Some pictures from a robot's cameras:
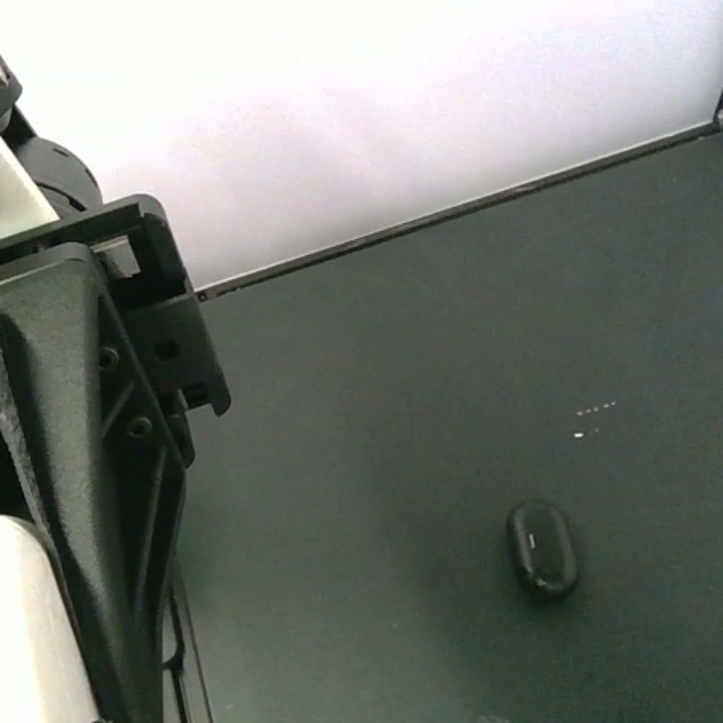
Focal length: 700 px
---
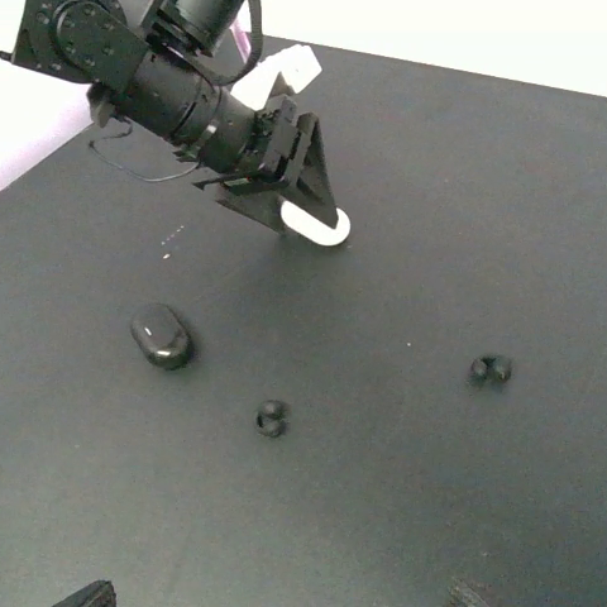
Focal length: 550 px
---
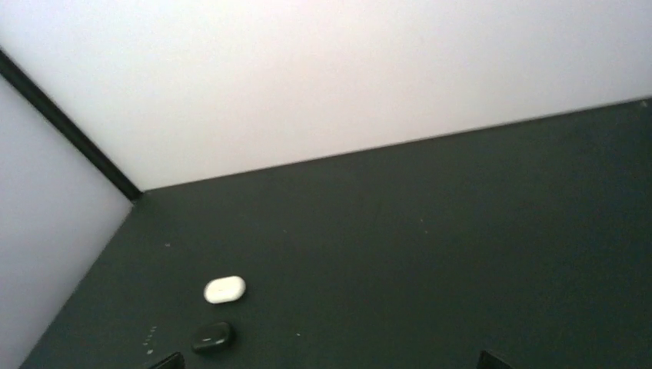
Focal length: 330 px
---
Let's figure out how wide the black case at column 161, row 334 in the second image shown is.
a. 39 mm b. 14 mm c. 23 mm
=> a
